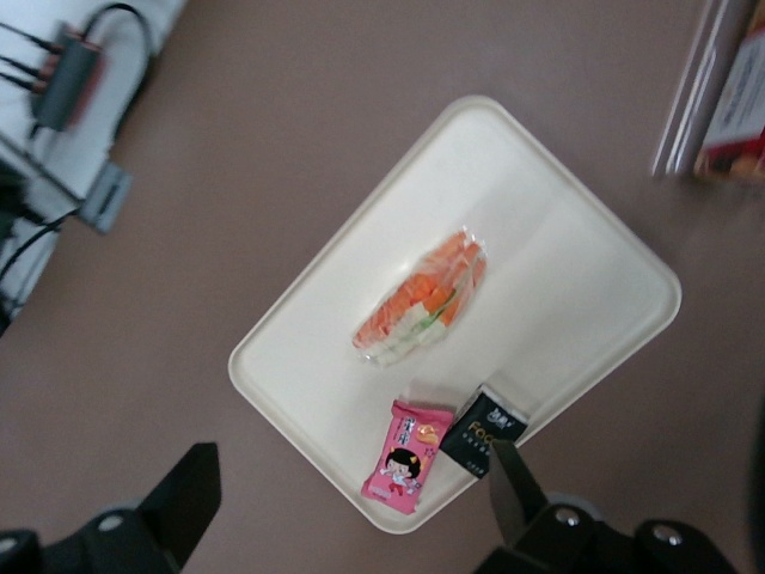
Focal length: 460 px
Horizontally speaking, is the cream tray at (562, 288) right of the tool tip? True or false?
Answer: True.
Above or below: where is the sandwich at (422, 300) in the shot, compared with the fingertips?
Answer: Above.
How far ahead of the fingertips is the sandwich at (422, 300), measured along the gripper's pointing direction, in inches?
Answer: Around 7.7 in.
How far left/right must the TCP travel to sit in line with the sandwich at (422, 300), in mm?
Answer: Right: 35 mm.
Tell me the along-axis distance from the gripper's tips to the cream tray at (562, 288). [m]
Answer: Around 0.264 m.
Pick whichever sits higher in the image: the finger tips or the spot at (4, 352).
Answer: The spot at (4, 352).
